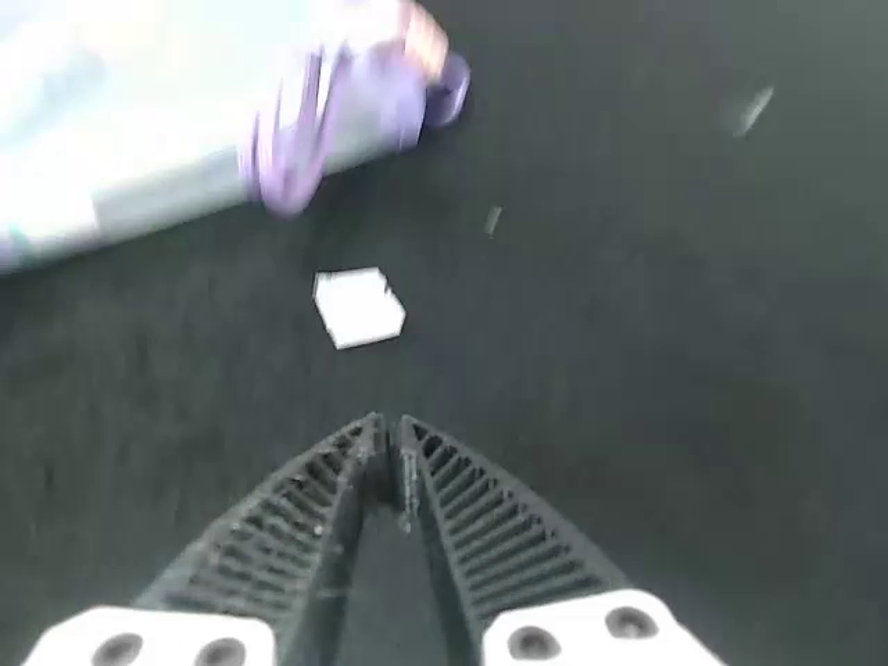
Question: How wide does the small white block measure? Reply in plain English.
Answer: Around 2.7 cm across.

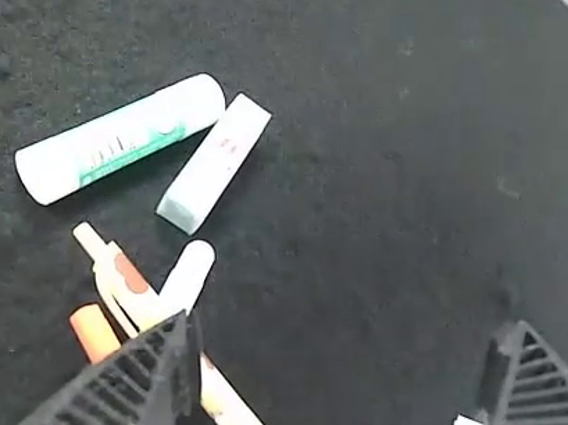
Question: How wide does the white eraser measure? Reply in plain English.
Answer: Around 1.6 cm across.

